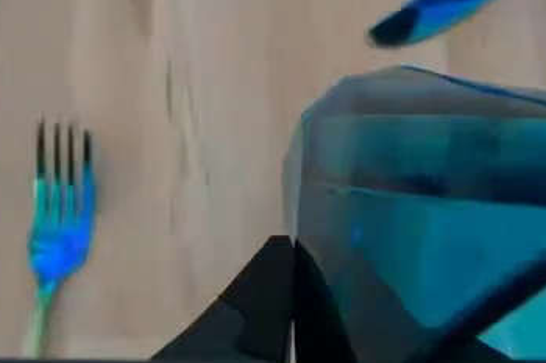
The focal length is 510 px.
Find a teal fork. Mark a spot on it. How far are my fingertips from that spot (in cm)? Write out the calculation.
Where the fingertips would meet: pixel (302, 259), depth ≈ 11.0 cm
Teal fork: pixel (56, 237), depth ≈ 21.0 cm
Ahead = object depth - fingertip depth = 21.0 - 11.0 = 10.0 cm
Right of the fingertips ≈ -9.3 cm
Down from the fingertips ≈ 0.8 cm
Straight-line distance = sqrt(ahead^2 + right^2 + down^2) = sqrt(10.0^2 + (-9.3)^2 + 0.8^2) = 13.7 cm
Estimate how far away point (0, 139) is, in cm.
22.0
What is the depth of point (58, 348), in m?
0.21
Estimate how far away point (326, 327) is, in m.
0.08
